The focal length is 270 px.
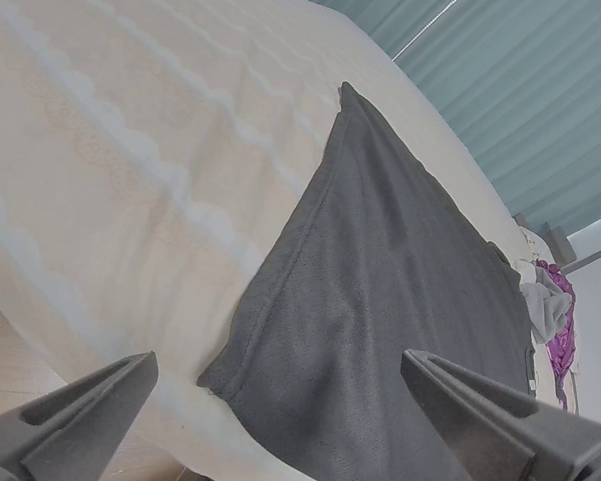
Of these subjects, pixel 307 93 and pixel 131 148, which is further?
pixel 307 93

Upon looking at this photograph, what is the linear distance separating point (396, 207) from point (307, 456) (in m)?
0.223

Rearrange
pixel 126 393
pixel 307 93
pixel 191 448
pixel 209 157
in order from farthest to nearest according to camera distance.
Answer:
pixel 307 93 > pixel 209 157 > pixel 191 448 > pixel 126 393

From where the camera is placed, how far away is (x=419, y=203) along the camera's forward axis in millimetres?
304

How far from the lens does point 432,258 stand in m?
0.270

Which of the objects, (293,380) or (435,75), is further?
(435,75)

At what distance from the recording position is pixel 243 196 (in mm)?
152

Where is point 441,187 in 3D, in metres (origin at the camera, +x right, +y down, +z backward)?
(0.226, -0.082, -0.397)

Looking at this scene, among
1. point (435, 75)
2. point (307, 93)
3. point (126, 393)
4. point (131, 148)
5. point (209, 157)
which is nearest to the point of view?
point (126, 393)

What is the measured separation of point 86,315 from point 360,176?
230 mm

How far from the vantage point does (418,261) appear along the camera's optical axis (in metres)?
0.247

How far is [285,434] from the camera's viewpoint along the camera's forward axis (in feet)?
0.364

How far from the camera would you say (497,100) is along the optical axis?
48.57 inches

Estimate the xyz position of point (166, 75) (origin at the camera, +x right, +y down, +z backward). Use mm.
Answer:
(-92, -114, -152)

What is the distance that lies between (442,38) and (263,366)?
1.752 metres

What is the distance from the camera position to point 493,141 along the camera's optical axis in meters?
1.381

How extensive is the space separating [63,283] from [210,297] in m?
0.065

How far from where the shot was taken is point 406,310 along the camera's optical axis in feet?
0.663

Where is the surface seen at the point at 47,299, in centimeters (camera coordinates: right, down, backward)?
(-10.4, 2.6, -8.2)

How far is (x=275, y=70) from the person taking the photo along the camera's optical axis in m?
0.253

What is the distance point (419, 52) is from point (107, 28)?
164.1 centimetres

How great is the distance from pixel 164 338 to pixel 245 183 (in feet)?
0.321

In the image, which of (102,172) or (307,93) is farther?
(307,93)
